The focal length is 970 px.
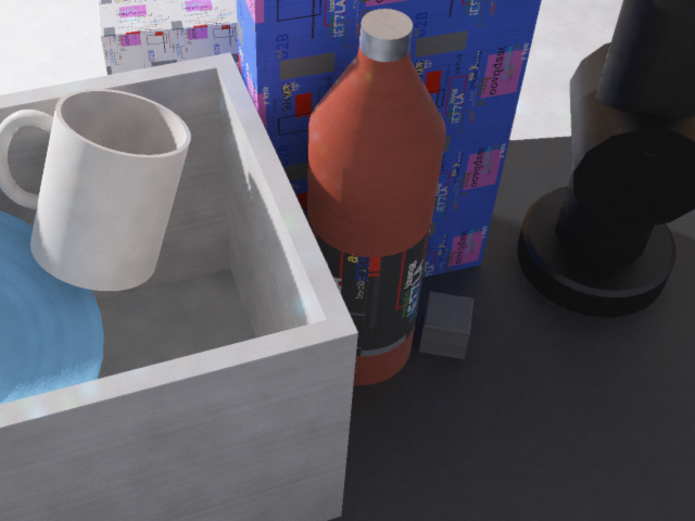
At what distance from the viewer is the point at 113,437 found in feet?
1.72

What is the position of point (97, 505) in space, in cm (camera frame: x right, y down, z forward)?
(-14.7, 14.4, 56.9)

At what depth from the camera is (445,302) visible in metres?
0.78

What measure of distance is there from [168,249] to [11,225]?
15.6 centimetres

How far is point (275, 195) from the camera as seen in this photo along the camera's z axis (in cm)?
59.6

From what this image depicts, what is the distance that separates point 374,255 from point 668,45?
9.46 inches

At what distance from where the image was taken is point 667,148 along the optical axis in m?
0.69

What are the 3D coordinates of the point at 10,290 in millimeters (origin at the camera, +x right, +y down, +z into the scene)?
(-227, 20, 651)

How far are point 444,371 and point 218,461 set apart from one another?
257 millimetres

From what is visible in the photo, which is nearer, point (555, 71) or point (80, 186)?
point (80, 186)

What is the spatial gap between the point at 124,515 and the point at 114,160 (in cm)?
21.6

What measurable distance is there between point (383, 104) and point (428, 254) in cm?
26.4

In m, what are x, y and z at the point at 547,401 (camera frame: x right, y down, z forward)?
(0.158, 0.111, 0.770)

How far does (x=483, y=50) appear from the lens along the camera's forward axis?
67.1 centimetres

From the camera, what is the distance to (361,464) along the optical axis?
725 millimetres

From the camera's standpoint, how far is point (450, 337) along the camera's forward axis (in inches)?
30.38

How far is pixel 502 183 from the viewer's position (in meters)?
0.93

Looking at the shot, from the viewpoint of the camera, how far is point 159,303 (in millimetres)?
811

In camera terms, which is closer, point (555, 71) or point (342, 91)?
point (342, 91)

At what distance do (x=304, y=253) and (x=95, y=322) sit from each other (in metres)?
0.17
